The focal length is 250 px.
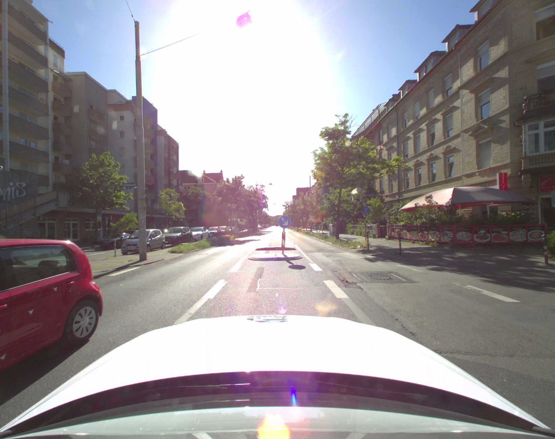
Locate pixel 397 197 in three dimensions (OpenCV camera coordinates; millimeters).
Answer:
(15024, -2715, 32193)

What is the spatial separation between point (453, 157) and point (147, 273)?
86.5ft

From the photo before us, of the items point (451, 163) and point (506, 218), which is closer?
point (506, 218)

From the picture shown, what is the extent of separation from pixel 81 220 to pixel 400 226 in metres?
34.3

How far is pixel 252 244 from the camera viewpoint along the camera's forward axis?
65.7 ft

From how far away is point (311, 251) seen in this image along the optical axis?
14.5 meters

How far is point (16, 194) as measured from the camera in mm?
17008

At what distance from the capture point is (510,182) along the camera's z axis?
17.0m

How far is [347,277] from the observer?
271 inches

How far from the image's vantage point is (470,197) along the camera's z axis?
1568cm

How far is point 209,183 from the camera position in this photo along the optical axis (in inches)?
2632

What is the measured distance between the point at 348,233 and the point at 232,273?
2752 cm

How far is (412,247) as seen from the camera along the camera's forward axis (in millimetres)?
15120

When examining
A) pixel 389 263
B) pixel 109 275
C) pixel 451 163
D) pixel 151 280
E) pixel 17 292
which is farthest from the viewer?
pixel 451 163

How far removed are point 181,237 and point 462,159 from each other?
2447 cm

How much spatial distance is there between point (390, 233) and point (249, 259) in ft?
49.0

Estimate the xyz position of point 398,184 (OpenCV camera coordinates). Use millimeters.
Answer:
(15021, -4246, 31789)

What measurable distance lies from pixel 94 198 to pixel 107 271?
25.1m

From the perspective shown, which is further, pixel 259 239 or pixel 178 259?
pixel 259 239

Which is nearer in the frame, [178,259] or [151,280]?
[151,280]

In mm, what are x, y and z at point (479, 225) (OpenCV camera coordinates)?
(10719, 315, 13829)

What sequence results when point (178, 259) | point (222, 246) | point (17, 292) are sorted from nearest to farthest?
point (17, 292), point (178, 259), point (222, 246)

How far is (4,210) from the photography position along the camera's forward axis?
14968mm
